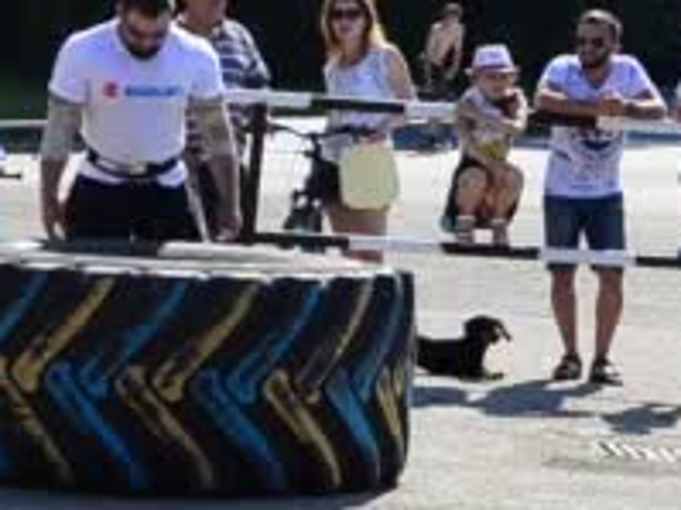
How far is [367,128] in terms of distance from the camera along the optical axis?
695 inches

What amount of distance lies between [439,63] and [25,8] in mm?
19319

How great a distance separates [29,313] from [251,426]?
0.74 meters

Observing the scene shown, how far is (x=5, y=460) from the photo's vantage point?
473 inches

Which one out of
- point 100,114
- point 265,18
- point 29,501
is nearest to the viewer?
point 29,501

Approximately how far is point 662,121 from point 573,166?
1.83 ft

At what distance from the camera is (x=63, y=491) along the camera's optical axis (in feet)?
39.4

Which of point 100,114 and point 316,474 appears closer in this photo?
point 316,474

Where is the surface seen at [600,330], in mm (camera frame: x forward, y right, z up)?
(17078, 1096, -318)

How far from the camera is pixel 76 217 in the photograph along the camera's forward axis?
14.4m

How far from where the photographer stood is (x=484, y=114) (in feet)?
59.1

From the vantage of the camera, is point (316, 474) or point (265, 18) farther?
point (265, 18)

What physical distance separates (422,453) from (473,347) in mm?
3162

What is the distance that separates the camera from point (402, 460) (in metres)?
12.6

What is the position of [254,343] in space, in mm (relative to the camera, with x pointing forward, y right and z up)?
(12000, -254, -265)

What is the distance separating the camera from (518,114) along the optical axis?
18.2 metres

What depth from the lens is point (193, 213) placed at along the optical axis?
14564 millimetres

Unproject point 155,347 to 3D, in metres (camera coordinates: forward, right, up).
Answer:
(11.91, -0.55, -0.27)

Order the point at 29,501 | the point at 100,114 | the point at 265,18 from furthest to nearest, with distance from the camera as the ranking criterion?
the point at 265,18 > the point at 100,114 > the point at 29,501

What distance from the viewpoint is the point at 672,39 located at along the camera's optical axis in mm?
79651

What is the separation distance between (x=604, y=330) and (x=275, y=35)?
60.3 meters

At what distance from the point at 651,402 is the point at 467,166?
292 centimetres
